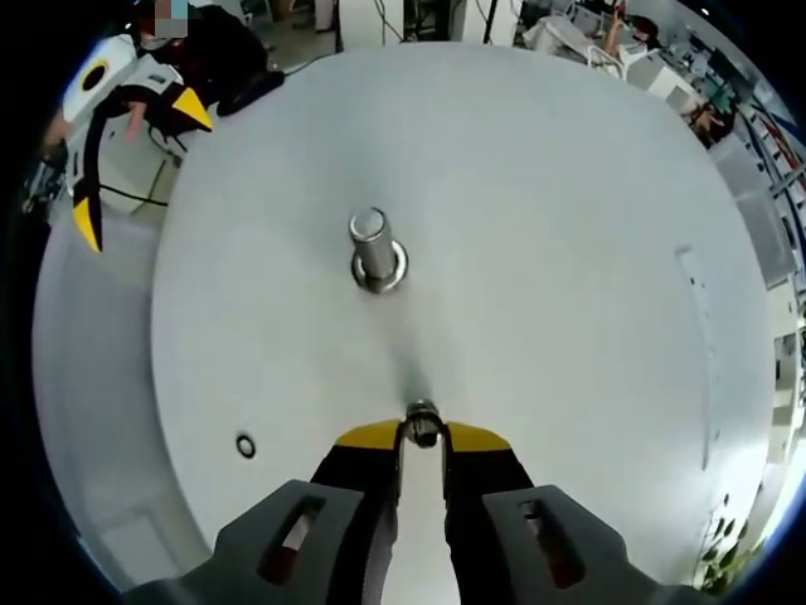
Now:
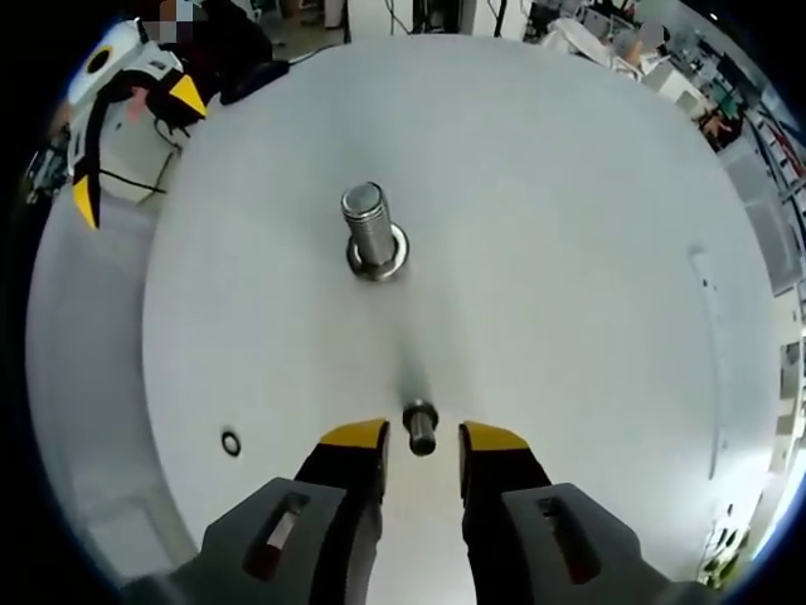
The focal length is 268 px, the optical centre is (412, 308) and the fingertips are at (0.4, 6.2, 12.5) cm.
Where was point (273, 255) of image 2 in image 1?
[279, 267]
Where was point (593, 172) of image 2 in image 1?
[583, 176]
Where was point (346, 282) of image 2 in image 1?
[350, 293]
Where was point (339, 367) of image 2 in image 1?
[346, 372]
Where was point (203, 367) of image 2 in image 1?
[215, 375]
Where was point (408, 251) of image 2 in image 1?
[407, 264]
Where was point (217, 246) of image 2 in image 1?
[222, 258]
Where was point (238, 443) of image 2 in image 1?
[253, 446]
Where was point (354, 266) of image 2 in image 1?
[357, 278]
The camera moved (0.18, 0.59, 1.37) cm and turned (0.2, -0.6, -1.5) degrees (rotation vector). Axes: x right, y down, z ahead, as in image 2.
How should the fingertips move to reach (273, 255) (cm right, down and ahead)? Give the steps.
In image 1: (279, 267)
Lens distortion: too large to triangulate
Depth by eye ≈ 16.7 cm
Right of the camera ≈ -9.7 cm
Down from the camera ≈ -3.7 cm
Offset = (right, down, depth) - fingertips = (-9.7, -3.7, 16.7) - (0.4, 6.2, 12.5) = (-10.1, -9.9, 4.2) cm
Between the fingers? no
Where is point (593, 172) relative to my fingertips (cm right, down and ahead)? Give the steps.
In image 1: (583, 176)
Lens distortion: too large to triangulate
Depth by eye ≈ 18.6 cm
Right of the camera ≈ 17.2 cm
Down from the camera ≈ -12.9 cm
Offset = (right, down, depth) - fingertips = (17.2, -12.9, 18.6) - (0.4, 6.2, 12.5) = (16.8, -19.1, 6.1) cm
Between the fingers? no
